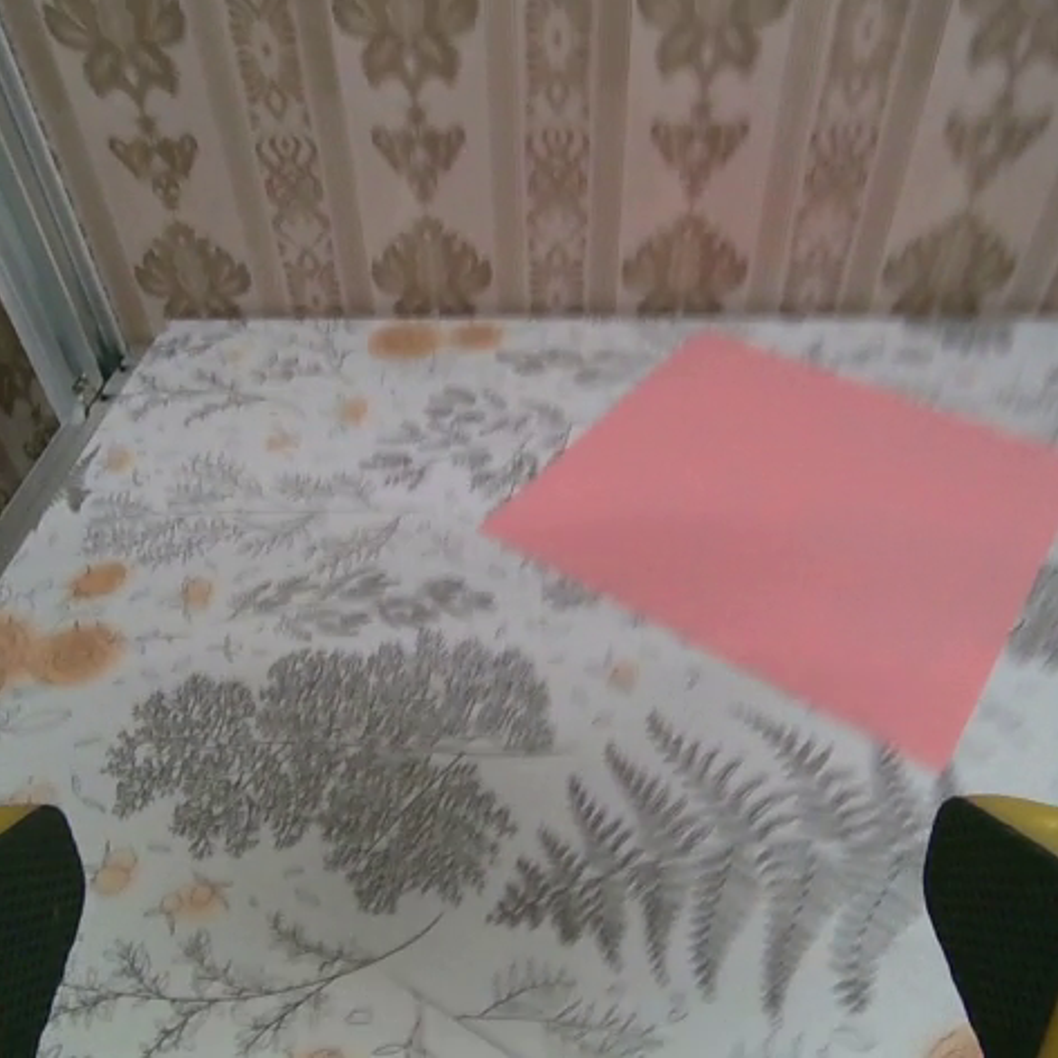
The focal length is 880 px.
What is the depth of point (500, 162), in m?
0.452
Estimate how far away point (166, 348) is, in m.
0.505
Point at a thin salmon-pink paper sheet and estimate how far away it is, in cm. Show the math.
Position in the image: (830, 532)
Endpoints: (610, 415), (1017, 619)
Apparent size = √((1017 − 610)² + (619 − 415)²) = 455 px
Real size ≈ 19.5 cm
Distance = focal length × real size ÷ apparent size = 880 × 19.5 ÷ 455 = 37.7 cm
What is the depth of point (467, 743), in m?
0.303
